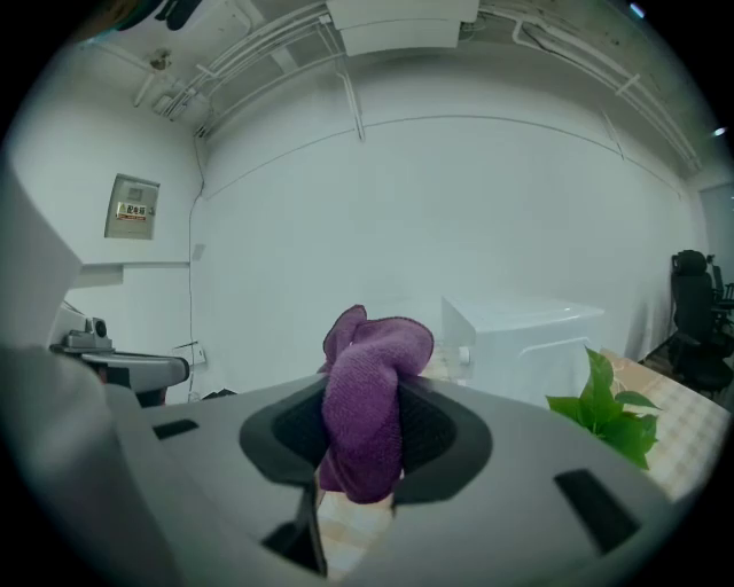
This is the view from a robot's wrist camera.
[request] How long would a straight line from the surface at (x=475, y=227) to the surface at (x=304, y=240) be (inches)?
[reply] roughly 40.4 inches
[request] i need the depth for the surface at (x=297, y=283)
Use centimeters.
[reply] roughly 109.7 centimeters
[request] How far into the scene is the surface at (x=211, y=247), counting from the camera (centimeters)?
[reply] roughly 129.1 centimeters
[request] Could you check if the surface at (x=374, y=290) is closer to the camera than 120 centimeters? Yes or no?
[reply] yes
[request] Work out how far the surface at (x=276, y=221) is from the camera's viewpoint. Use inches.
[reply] roughly 43.2 inches
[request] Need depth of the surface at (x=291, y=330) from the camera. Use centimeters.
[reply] roughly 114.2 centimeters
